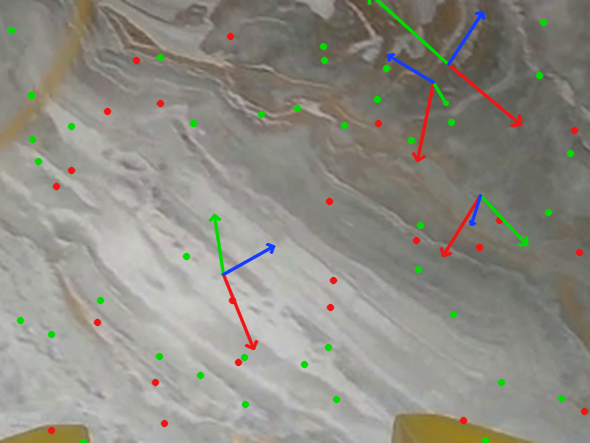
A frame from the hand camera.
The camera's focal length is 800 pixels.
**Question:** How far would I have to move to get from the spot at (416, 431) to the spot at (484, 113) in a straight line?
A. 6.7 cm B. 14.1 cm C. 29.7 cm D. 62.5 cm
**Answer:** B

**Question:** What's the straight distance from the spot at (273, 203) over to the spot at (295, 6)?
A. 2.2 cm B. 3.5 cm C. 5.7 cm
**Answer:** C

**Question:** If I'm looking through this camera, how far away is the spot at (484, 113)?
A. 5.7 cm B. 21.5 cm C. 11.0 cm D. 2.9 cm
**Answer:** B

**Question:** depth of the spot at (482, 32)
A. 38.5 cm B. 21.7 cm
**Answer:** B

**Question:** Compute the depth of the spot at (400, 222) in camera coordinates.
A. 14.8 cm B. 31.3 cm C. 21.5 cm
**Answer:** C

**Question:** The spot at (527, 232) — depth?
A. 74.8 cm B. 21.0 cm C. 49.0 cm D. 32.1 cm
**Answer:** B

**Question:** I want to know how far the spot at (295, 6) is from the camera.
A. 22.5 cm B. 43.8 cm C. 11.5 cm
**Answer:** A

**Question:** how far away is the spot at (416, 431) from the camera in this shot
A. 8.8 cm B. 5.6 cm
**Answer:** A

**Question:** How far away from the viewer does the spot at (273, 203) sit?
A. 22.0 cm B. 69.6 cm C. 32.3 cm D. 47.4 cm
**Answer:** A

